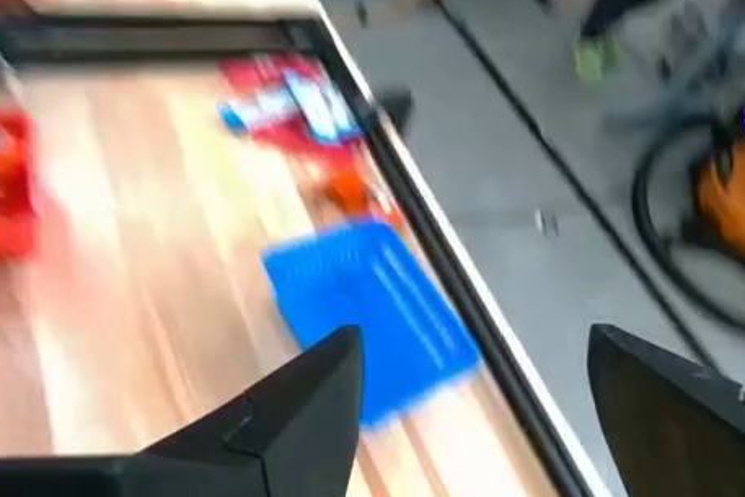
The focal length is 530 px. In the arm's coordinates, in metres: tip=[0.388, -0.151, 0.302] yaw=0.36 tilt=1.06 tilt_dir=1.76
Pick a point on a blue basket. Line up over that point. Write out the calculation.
Blue basket: pixel (349, 279)
Spot straight below the gripper: below the picture
Error right in the picture: about 0.002 m
Error up in the picture: about 0.227 m
Picture right, in the arm's axes = (cos(yaw), sin(yaw)) = (cos(0.36), sin(0.36)) = (0.936, 0.352)
Picture up, in the arm's axes = (-sin(yaw), cos(yaw)) = (-0.352, 0.936)
Move = error right * picture right + error up * picture up = 0.002 * (0.936, 0.352) + 0.227 * (-0.352, 0.936) = (-0.078, 0.213) m
Target = tip + move = (0.388, -0.151) + (-0.078, 0.213) = (0.310, 0.062) m
Distance to move = sqrt((-0.078)^2 + 0.213^2) = 0.227 m
Lined up already (within 0.02 m)? 0.227 >= 0.02, so no
